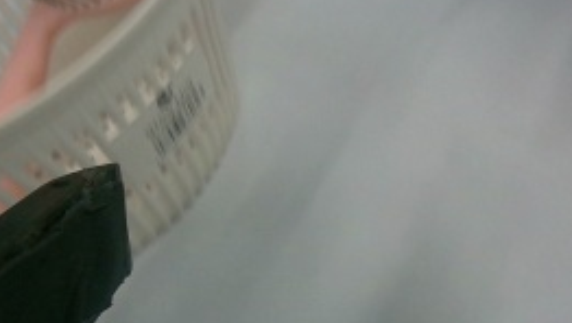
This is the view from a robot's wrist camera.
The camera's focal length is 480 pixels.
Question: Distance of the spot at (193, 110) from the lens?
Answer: Somewhere near 18.4 centimetres.

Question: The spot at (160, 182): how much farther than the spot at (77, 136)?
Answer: I'd say 4.5 centimetres.

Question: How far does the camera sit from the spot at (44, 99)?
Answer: Close to 12.6 centimetres.

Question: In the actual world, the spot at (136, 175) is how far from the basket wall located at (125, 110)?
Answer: I get 3.0 centimetres.

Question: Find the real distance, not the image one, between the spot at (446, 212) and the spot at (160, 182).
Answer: They're about 12.0 centimetres apart.

